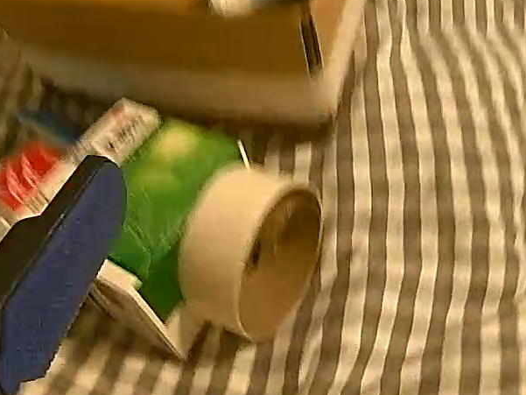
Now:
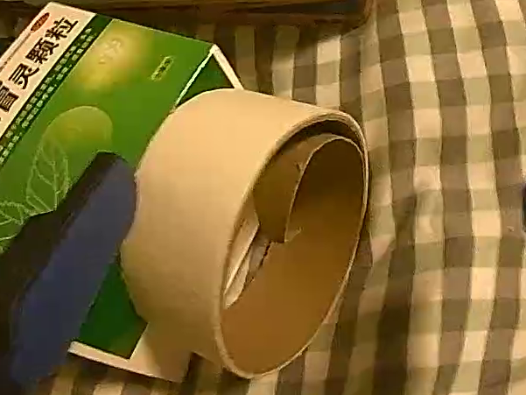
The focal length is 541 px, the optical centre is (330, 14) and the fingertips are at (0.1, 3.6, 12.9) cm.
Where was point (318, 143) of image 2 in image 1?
[295, 203]
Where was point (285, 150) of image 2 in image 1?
[276, 205]
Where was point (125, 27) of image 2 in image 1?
[181, 127]
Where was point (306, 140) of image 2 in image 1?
[289, 200]
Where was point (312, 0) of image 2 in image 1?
[295, 121]
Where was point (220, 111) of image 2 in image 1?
[238, 180]
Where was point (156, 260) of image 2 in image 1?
[199, 263]
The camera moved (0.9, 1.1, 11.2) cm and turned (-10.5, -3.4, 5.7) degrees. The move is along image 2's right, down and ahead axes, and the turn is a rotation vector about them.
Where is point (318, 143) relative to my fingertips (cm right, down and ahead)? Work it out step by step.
In image 1: (295, 203)
Lens distortion: too large to triangulate
Depth ~ 13.6 cm
Right of the camera = (x - centre x) * depth / focal length = (318 - 330) * 13.6 / 541 = -0.3 cm
Down from the camera = (y - centre y) * depth / focal length = (143 - 14) * 13.6 / 541 = 3.2 cm
Offset = (right, down, depth) - fingertips = (-0.3, 3.2, 13.6) - (0.1, 3.6, 12.9) = (-0.4, -0.4, 0.7) cm
If I closed now, would that point be between the fingertips? maybe
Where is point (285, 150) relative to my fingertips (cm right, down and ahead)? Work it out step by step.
In image 1: (276, 205)
Lens distortion: too large to triangulate
Depth ~ 12.9 cm
Right of the camera = (x - centre x) * depth / focal length = (285 - 330) * 12.9 / 541 = -1.1 cm
Down from the camera = (y - centre y) * depth / focal length = (150 - 14) * 12.9 / 541 = 3.2 cm
Offset = (right, down, depth) - fingertips = (-1.1, 3.2, 12.9) - (0.1, 3.6, 12.9) = (-1.2, -0.4, 0.0) cm
If I closed now, would that point be between the fingertips? yes
